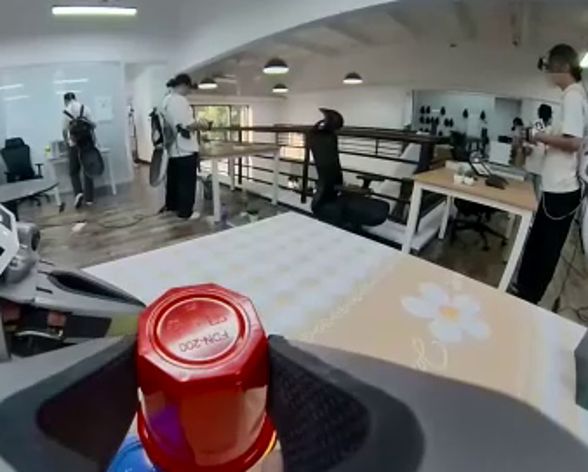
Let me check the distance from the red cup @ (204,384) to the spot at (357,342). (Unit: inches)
14.7 in or so.
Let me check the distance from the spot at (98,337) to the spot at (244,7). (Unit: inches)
150.3 in or so.
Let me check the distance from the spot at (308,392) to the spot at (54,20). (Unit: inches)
193.8 in or so.
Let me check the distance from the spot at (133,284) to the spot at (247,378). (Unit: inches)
18.6 in or so.
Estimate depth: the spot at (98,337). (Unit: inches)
Roughly 6.2 in from the viewpoint.
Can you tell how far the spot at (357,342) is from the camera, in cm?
Approximately 40.7 cm.
